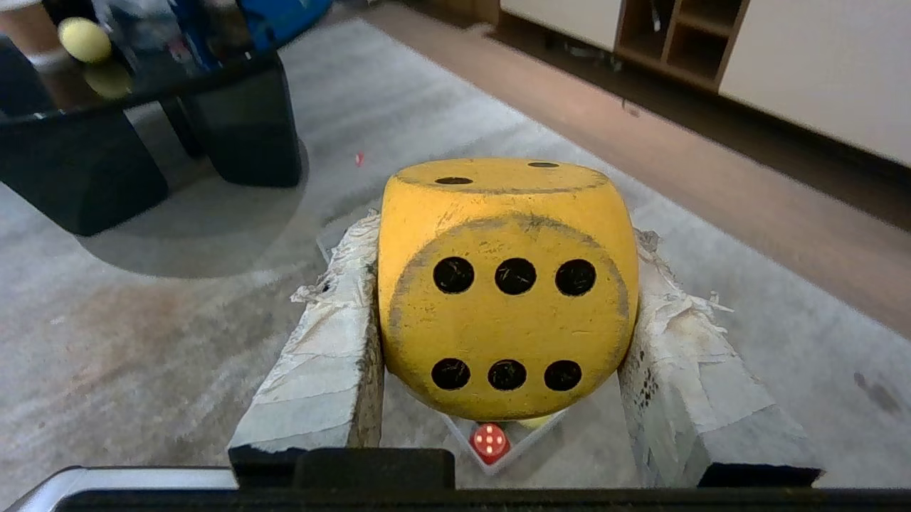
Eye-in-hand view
<question>To shift the view from the red die at x=488, y=438 toward the ball at x=83, y=36, should the camera pan right or left?</question>
<answer>left</answer>
<question>If a vertical line is drawn on the image halfway between the ball at x=83, y=36 and the red die at x=488, y=438, is the ball at x=83, y=36 to its left or right?</question>
<answer>left</answer>
